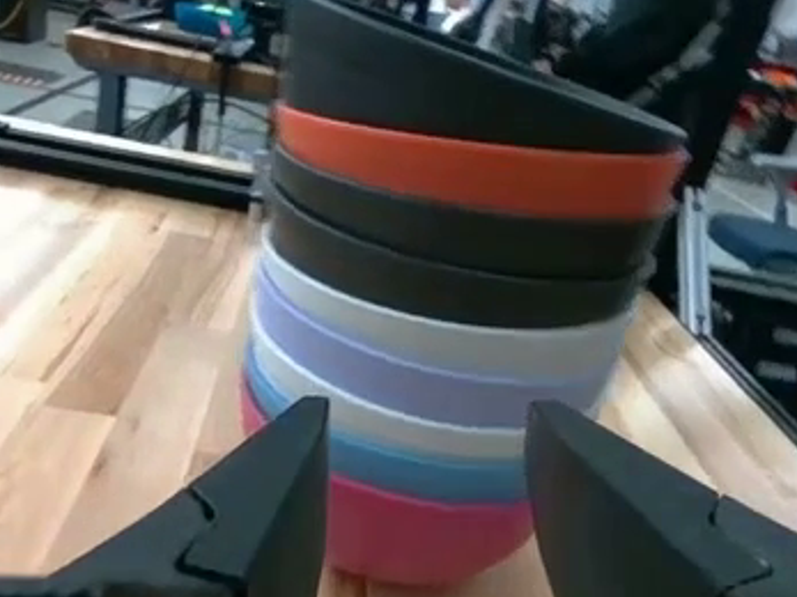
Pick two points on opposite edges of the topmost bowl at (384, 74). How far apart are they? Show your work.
Physical size: about 11.3 cm
Edges: (290, 45), (639, 153)
Size in the image = sqrt((639 - 290)^2 + (153 - 45)^2) = 365 px
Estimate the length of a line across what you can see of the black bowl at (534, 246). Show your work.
Physical size: about 12.0 cm
Edges: (283, 192), (645, 256)
Size in the image = sqrt((645 - 283)^2 + (256 - 192)^2) = 368 px
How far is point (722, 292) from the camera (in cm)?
81.7
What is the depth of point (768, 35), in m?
0.719
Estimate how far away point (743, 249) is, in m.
3.123
